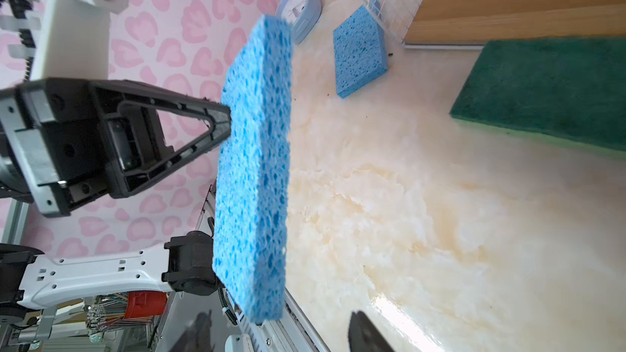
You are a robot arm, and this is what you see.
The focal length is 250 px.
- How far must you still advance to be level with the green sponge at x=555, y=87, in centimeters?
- 13.9 centimeters forward.
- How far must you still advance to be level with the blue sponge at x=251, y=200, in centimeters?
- 3.8 centimeters forward.
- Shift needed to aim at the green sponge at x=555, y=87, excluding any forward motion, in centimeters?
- I'd say 20.7 centimeters right and 6.2 centimeters up.
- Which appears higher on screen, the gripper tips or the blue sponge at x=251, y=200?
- In the picture, the blue sponge at x=251, y=200 appears higher than the gripper tips.
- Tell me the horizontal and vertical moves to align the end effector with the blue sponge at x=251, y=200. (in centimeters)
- About 1.3 centimeters left and 2.9 centimeters up.
